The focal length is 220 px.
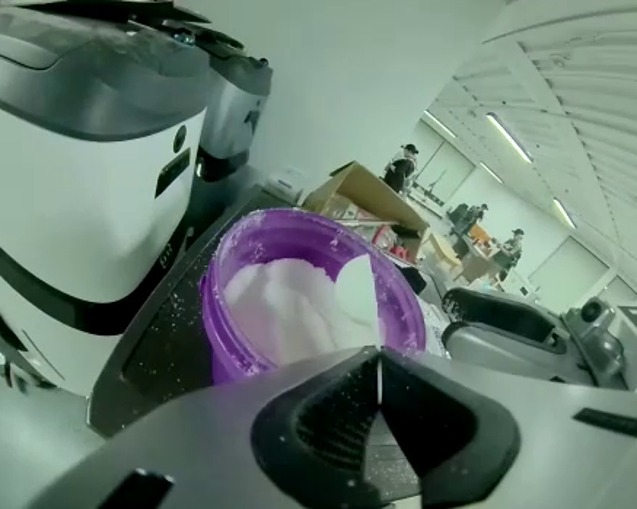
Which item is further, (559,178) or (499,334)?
(559,178)

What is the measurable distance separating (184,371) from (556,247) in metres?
6.290

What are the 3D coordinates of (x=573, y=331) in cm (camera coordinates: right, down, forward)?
(18.7, 6.6, 9.4)

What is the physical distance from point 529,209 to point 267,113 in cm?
563.3

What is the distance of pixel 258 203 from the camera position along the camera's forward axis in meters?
0.495

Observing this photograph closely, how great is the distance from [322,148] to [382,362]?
1366mm

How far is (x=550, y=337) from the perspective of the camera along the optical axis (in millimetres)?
106

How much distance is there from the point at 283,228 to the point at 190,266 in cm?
17.8

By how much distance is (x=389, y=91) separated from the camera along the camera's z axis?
1.036m

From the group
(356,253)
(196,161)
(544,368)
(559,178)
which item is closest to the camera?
(544,368)

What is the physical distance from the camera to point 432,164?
4076 millimetres

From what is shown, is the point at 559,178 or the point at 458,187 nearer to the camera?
the point at 559,178

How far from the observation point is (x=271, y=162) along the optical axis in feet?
4.397

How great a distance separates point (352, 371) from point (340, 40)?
140.1 cm

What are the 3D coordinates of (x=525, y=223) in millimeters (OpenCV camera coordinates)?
(4682, -653, 3633)

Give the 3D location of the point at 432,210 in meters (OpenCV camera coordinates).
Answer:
(2.484, -0.967, 4.377)

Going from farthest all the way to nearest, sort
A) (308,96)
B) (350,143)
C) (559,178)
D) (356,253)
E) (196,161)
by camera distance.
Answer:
1. (559,178)
2. (350,143)
3. (308,96)
4. (196,161)
5. (356,253)

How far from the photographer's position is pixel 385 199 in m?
1.011

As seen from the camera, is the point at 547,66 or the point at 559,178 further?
the point at 559,178

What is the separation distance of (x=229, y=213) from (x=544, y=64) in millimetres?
2618

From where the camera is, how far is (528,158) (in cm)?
226.1

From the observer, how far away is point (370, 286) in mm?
132

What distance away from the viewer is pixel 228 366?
11.3 cm
